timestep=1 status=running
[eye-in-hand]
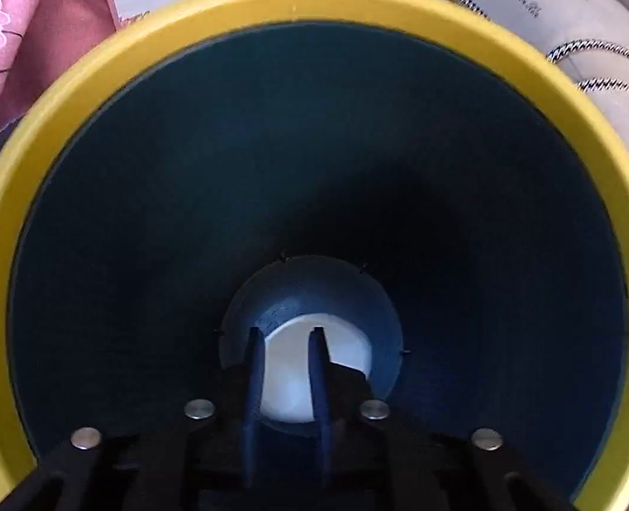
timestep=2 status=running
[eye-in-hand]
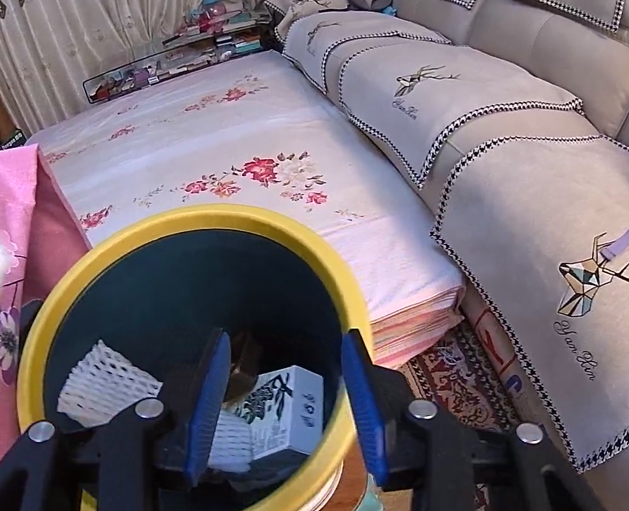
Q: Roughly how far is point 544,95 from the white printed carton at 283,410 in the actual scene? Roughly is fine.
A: approximately 39 inches
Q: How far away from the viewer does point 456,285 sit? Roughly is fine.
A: approximately 30 inches
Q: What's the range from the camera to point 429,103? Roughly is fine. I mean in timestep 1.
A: approximately 6 inches
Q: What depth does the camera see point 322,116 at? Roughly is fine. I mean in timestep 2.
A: approximately 53 inches
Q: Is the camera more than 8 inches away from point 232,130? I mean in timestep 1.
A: no
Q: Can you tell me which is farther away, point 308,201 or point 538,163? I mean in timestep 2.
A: point 308,201
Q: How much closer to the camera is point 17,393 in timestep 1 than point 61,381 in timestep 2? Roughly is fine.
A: 5 inches
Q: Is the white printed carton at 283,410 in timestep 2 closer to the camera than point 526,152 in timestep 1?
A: no
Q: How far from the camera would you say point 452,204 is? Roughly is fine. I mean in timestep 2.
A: approximately 28 inches
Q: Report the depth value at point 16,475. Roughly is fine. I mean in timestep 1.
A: approximately 2 inches
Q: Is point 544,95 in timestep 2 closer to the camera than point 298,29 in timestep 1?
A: no
